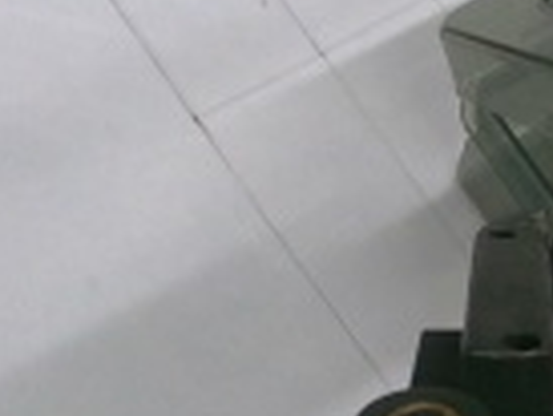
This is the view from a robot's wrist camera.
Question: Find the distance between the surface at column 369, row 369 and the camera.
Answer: Approximately 175 millimetres.

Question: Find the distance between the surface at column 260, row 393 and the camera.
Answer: Approximately 175 millimetres.

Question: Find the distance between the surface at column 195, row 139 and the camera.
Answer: Approximately 192 millimetres.

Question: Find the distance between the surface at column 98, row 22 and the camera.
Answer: Approximately 201 millimetres.

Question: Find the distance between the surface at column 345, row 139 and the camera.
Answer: Approximately 191 millimetres.

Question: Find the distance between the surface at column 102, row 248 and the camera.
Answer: Approximately 185 millimetres.

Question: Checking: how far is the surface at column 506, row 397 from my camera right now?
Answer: Approximately 73 millimetres.

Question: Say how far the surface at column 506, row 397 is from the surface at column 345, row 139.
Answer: Approximately 122 millimetres.

